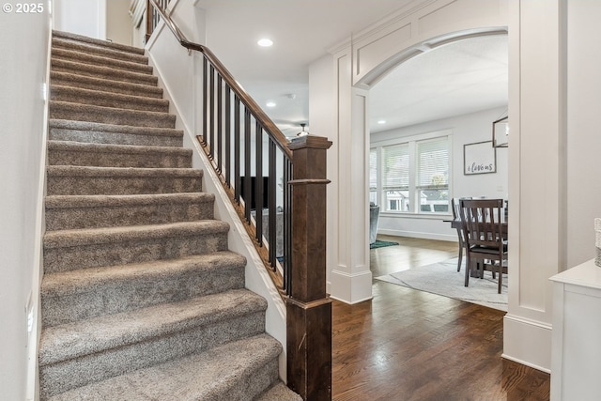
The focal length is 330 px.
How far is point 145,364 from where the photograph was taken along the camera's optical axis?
131 cm

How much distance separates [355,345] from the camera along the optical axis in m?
2.24

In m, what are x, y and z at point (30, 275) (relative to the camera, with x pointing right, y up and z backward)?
(-0.84, -0.23, -1.03)

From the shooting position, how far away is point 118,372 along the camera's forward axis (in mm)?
1257

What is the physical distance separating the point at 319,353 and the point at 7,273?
114cm

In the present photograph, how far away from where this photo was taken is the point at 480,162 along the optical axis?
6574 millimetres

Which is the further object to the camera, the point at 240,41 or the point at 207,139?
the point at 240,41

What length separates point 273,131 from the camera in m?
1.61

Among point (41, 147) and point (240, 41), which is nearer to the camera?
point (41, 147)

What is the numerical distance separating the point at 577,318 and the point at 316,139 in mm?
1273

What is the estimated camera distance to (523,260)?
2039 millimetres

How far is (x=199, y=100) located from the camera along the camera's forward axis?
8.66 ft

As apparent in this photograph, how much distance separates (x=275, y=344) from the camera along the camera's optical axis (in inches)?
59.1

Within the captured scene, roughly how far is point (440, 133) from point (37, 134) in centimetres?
734

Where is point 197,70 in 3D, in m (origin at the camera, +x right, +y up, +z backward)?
(-0.84, 1.05, -2.67)

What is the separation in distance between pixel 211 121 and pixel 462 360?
2.32m

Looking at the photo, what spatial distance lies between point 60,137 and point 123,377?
5.72ft

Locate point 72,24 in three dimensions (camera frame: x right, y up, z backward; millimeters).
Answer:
(-3926, 3028, -5668)

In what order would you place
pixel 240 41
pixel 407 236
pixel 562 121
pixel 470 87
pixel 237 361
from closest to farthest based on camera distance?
1. pixel 237 361
2. pixel 562 121
3. pixel 240 41
4. pixel 470 87
5. pixel 407 236

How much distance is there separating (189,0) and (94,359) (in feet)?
9.15

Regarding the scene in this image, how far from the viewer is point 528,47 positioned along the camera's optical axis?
1987mm

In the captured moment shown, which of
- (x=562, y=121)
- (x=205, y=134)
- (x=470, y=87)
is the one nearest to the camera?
(x=562, y=121)

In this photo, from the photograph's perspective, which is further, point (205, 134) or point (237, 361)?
point (205, 134)
